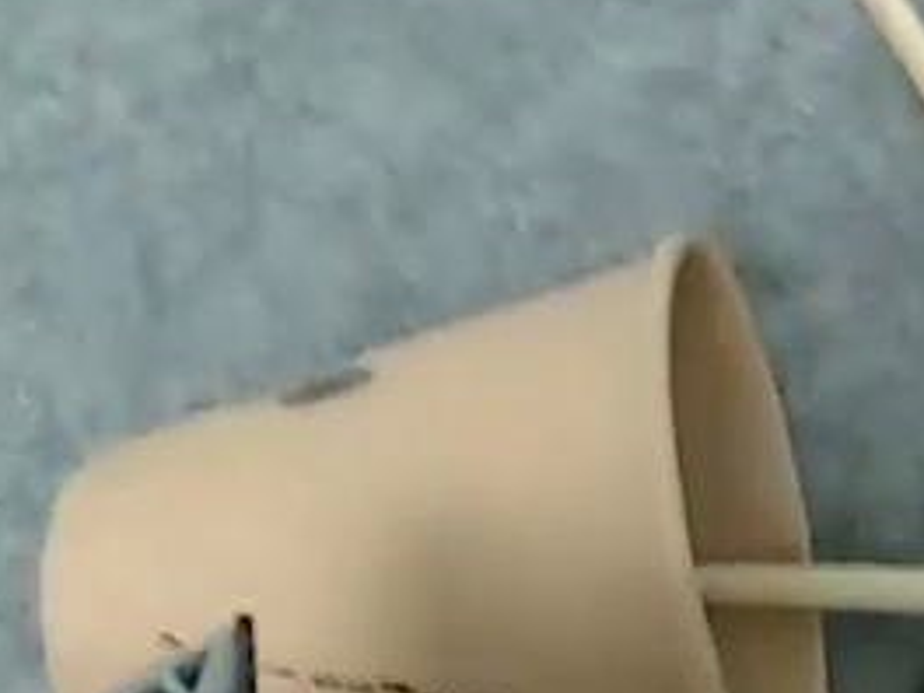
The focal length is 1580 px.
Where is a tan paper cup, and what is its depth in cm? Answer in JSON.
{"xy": [463, 530], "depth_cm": 17.0}
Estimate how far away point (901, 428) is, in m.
0.222
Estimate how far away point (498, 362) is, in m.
0.180
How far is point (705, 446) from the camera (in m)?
0.212
